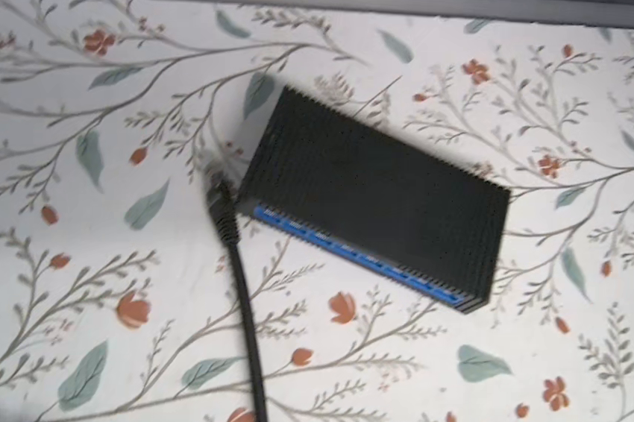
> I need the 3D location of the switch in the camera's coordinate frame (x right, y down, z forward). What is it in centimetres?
2.7, -1.8, 26.8
